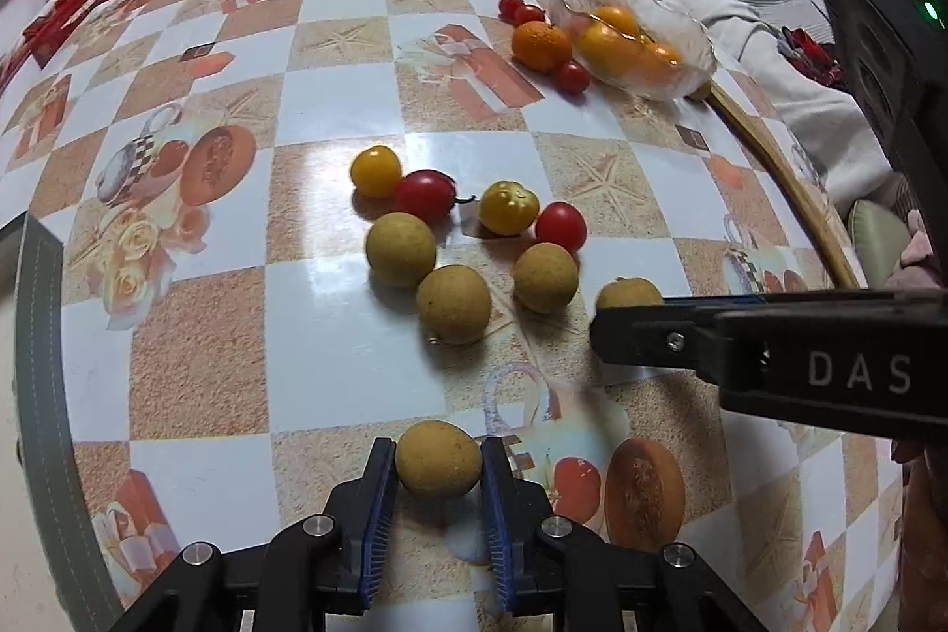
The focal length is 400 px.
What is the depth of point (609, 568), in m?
0.06
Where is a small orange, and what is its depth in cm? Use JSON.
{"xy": [622, 22], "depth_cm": 19.9}
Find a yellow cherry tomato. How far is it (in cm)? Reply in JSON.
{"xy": [509, 207], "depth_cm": 14.8}
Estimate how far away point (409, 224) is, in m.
0.14
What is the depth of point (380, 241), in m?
0.14
